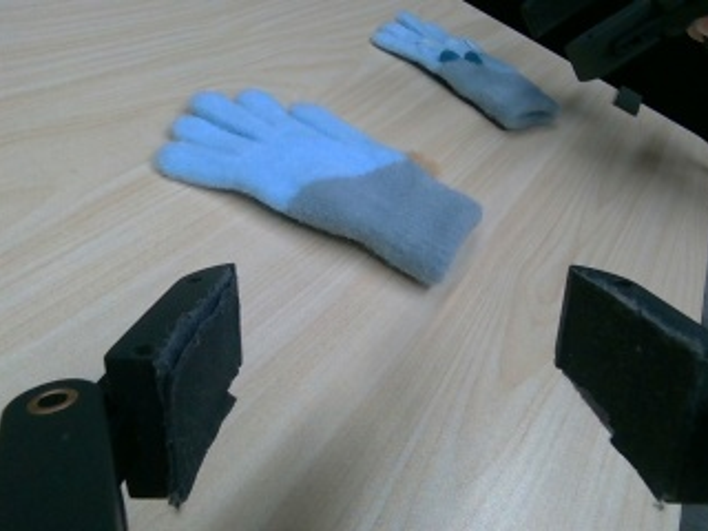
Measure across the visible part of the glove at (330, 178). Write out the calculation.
True span ≈ 12.9 cm
Edge pixels: (184, 117), (466, 235)
Span in pixels = √((466 − 184)² + (235 − 117)²) = 306 px
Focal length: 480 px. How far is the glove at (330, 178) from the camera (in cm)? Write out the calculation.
Distance = focal length × true span / span in pixels = 480 × 12.9 / 306 = 20.2 cm
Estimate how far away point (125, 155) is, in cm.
18.9
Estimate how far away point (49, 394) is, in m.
0.064
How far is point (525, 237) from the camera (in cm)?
23.2
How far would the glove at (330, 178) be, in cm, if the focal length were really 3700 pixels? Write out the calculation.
Distance = focal length × true span / span in pixels = 3700 × 12.9 / 306 = 156.0 cm
